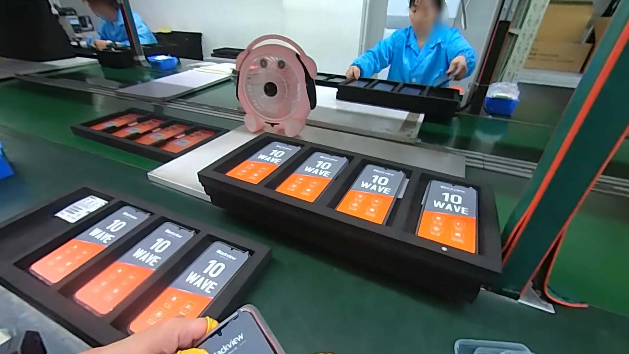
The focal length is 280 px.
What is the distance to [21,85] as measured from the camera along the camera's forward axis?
143.1 centimetres

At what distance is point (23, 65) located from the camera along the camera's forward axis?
5.880ft

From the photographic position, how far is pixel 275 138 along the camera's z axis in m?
0.655

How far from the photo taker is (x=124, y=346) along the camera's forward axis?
0.867 ft

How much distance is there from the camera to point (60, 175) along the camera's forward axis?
711mm

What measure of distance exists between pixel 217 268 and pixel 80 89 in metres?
1.481

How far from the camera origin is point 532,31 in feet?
5.485

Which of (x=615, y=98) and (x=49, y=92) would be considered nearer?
(x=615, y=98)

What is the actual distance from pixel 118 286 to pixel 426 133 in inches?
38.85

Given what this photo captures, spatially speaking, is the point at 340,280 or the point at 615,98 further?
the point at 340,280

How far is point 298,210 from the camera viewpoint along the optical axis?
43.4 cm

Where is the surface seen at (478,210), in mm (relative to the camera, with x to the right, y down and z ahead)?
(259, 53, 441)

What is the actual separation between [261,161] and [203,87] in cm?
99.1

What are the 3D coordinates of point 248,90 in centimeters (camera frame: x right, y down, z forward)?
(-20.7, -27.2, 87.9)

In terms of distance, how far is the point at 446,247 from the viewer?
0.362 metres

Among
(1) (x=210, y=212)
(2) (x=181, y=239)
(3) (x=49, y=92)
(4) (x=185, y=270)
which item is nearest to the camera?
(4) (x=185, y=270)

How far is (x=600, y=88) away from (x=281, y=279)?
1.484ft

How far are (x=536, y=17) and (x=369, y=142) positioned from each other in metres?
1.627

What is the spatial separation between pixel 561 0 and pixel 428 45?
1.038 metres

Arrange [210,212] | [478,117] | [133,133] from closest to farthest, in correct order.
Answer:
1. [210,212]
2. [133,133]
3. [478,117]

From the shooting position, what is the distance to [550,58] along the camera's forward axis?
6.203 ft

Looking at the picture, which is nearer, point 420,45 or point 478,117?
point 478,117

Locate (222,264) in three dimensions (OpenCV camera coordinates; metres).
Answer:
(-0.148, 0.141, 0.450)
